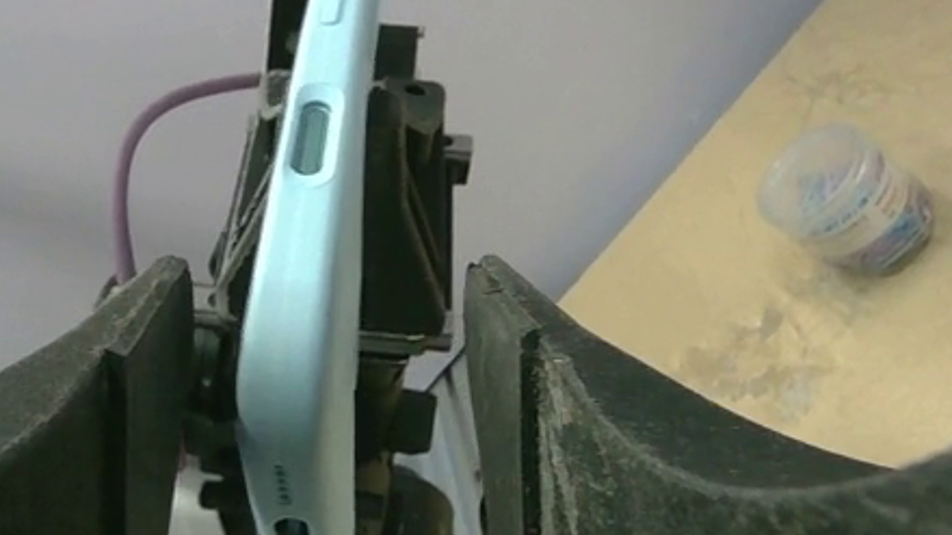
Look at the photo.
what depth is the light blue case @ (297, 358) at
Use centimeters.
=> It's 12.8 centimeters away.
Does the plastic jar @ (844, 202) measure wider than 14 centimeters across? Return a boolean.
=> false
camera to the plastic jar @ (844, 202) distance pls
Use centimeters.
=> The plastic jar @ (844, 202) sits about 42.4 centimeters away.
